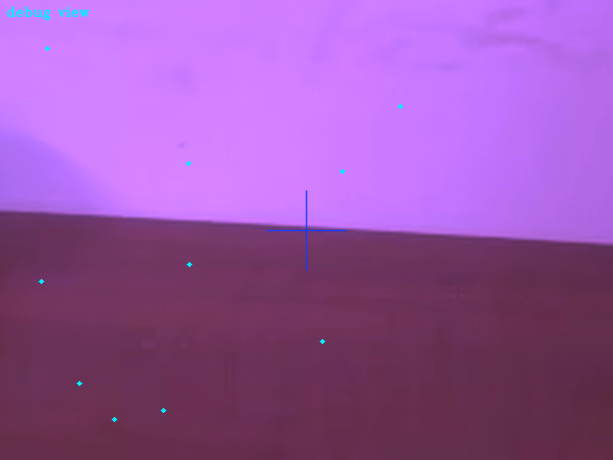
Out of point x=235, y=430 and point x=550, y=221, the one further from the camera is point x=550, y=221.
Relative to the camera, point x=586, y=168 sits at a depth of 63.4 centimeters.
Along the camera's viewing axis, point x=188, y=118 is 62.7 centimeters out.
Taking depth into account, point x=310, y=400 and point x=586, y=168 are 29.8 centimeters apart.
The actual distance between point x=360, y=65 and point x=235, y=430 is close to 28.8 centimeters.
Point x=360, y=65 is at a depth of 61.2 centimeters.
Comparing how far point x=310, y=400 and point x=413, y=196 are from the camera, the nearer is point x=310, y=400.
